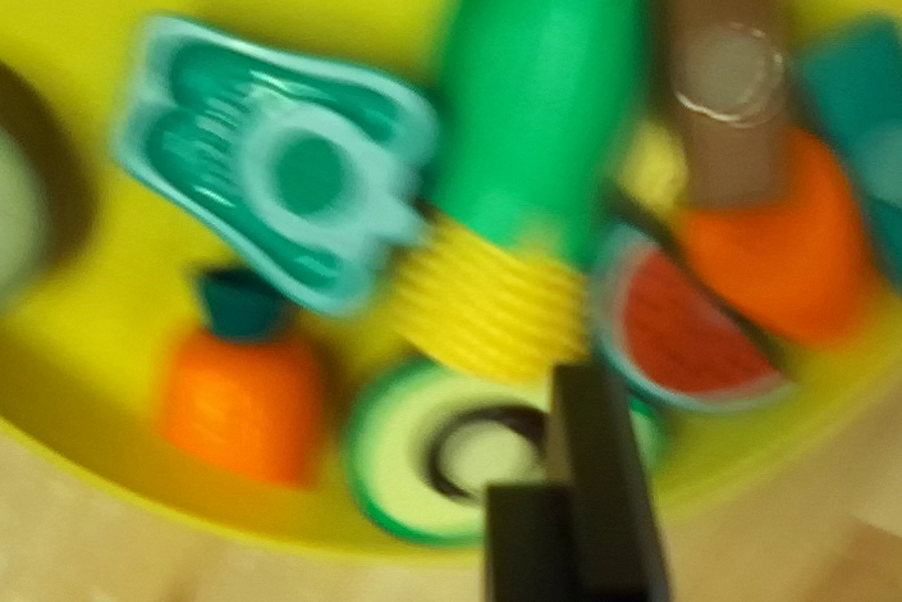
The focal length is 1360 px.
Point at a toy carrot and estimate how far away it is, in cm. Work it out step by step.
Location: (243, 406)
Opposite edges: (225, 469), (282, 297)
Apparent size = √((282 - 225)² + (469 - 297)²) = 181 px
True size ≈ 3.6 cm
Depth = focal length · true size / apparent size = 1360 · 3.6 / 181 = 27.0 cm
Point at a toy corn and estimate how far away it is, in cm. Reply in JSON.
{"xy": [535, 77], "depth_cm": 24.0}
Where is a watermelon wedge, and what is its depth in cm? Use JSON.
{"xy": [685, 327], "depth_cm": 27.7}
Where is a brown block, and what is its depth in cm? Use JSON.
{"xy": [727, 63], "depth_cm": 24.3}
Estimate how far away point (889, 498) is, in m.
0.336
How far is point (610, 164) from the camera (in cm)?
25.2
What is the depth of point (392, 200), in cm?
25.3
